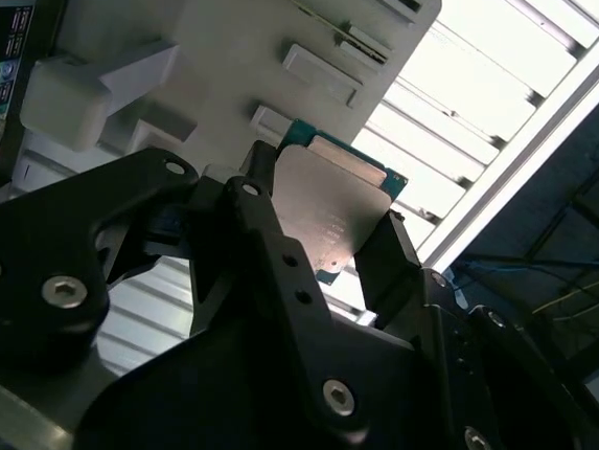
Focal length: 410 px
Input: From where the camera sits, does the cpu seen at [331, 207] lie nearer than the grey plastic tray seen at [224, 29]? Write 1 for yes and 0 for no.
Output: 1
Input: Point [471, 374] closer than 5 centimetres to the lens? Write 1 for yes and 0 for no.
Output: 0
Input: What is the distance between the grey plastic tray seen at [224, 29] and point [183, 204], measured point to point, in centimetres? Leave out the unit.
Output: 21.7
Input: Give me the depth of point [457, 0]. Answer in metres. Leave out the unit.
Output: 0.272
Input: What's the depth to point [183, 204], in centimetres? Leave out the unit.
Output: 10.2
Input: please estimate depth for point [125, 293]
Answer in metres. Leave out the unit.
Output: 0.396
